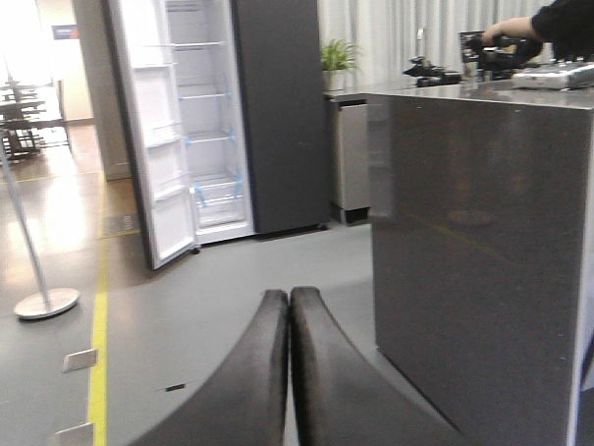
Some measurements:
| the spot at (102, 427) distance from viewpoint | 1.494 meters |
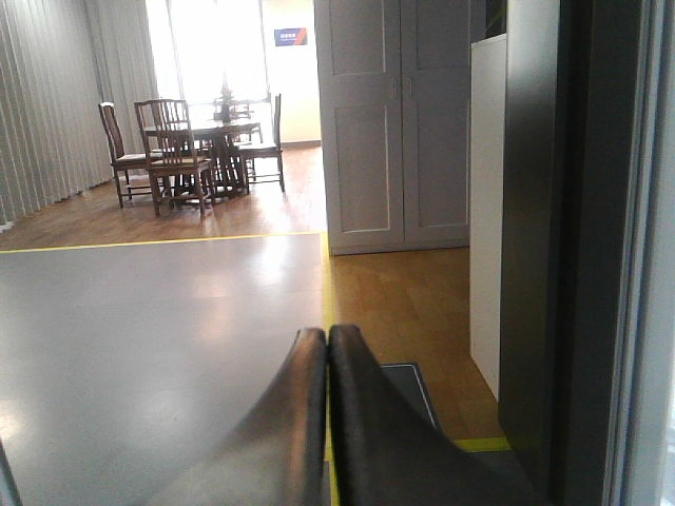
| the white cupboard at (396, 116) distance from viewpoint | 3.246 meters |
